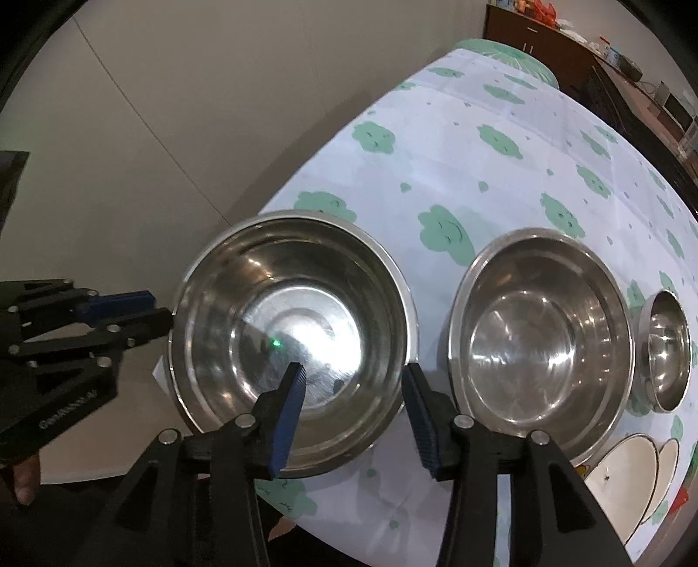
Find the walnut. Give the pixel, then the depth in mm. no walnut in this image
In this picture, how far from the camera is the medium steel bowl? 190 mm
